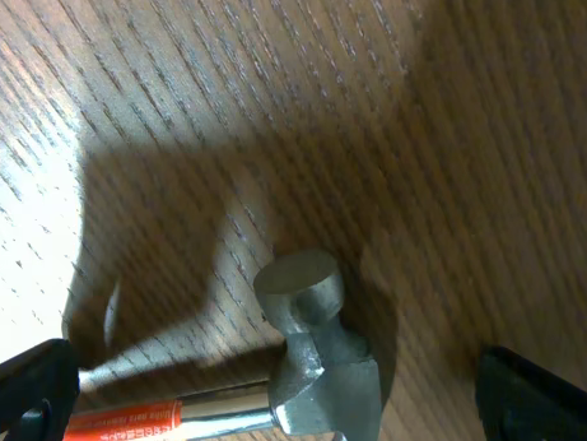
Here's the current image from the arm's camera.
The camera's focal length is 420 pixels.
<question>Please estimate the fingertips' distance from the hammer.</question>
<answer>1.4 cm</answer>
